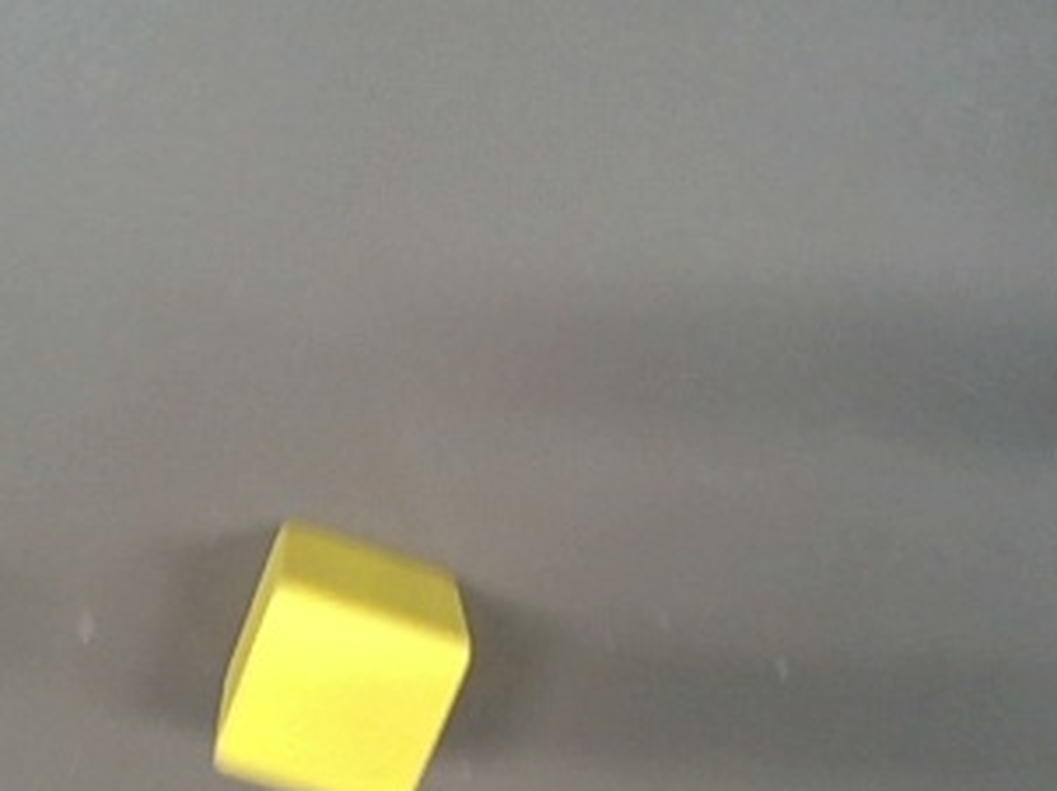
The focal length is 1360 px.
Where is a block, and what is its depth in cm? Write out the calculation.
Location: (344, 673)
Edges: (240, 639), (453, 710)
Apparent size = sqrt((453 - 240)^2 + (710 - 639)^2) = 225 px
Physical size: about 5.4 cm
Distance from the camera = focal length * physical size / apparent size = 1360 * 5.4 / 225 = 32.6 cm
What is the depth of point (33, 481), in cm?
35.8
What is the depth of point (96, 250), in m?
0.34
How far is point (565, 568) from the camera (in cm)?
36.7
